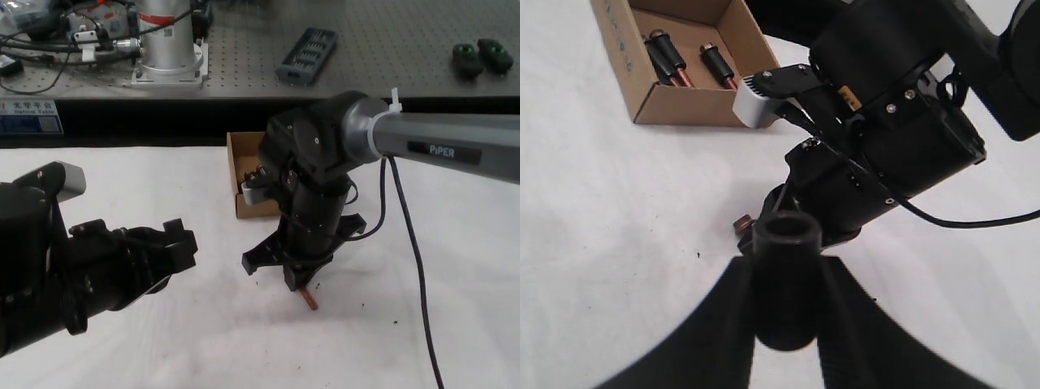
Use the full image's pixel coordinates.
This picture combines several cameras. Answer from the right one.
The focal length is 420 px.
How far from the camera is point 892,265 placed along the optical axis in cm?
42.9

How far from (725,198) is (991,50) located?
224mm

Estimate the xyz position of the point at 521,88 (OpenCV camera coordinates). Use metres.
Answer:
(-0.183, -0.075, 0.295)

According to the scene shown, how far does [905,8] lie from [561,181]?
23.3cm

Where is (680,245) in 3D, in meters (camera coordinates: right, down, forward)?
(-0.071, 0.037, 0.302)

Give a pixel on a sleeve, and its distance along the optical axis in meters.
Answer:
(786,244), 0.100 meters

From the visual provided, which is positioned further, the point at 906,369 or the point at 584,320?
the point at 584,320

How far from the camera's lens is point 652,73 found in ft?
1.01

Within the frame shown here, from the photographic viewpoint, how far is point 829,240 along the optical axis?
255mm

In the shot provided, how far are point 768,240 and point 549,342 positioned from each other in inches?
7.35

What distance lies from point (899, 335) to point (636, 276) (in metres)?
0.23

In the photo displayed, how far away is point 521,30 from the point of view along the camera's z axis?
0.32 meters

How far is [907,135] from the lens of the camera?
0.22 meters

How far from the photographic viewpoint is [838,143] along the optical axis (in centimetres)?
23.1

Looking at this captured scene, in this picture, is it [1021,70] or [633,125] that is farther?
[633,125]

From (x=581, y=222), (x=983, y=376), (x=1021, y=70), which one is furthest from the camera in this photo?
(x=983, y=376)

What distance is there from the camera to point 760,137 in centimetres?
42.0

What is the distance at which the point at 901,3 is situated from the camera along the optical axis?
20.1 cm
